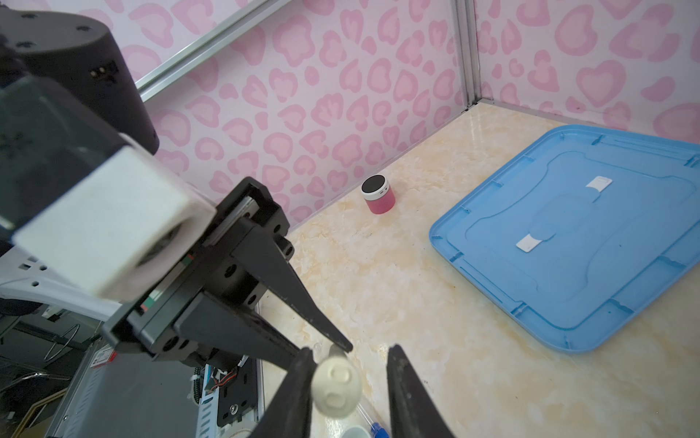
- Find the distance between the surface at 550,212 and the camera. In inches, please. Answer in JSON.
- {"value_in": 14.5}
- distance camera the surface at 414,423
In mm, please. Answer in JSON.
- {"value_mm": 60}
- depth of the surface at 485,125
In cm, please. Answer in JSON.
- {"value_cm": 57.4}
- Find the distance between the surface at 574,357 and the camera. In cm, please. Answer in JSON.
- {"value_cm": 26.2}
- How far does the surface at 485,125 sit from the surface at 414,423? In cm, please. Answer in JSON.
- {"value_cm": 64.9}
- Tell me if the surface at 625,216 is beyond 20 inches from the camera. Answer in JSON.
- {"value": false}
